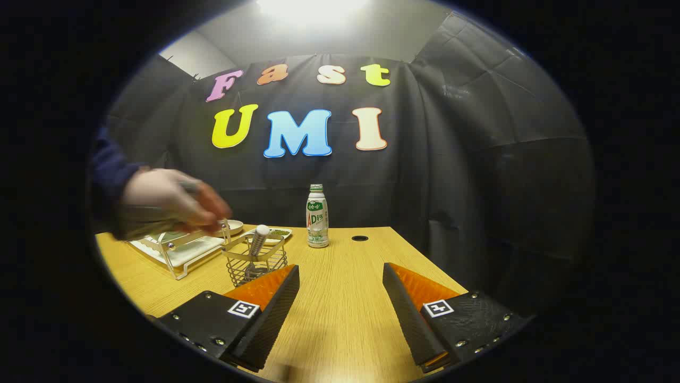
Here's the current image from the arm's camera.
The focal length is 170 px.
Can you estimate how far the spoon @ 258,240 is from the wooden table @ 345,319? 15.9cm
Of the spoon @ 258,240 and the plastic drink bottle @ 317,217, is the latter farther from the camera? yes
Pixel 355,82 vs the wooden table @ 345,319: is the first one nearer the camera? no
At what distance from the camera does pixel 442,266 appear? 67.3cm
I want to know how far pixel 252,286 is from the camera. 9.5cm
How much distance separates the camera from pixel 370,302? 21.3cm
